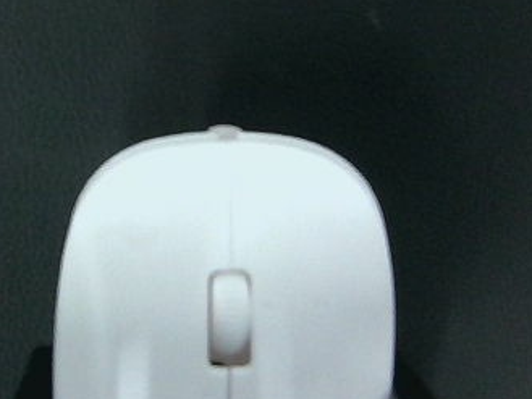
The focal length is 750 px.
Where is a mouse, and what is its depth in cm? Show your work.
Pixel: (227, 320)
Edges: (55, 311), (393, 311)
Span in pixels = 393 - 55 = 338 px
Physical span ≈ 5.6 cm
Depth = focal length * physical span / span in pixels = 750 * 5.6 / 338 = 12.4 cm
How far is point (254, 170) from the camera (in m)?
0.124
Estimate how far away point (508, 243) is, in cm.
17.5
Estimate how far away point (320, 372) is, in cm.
12.4
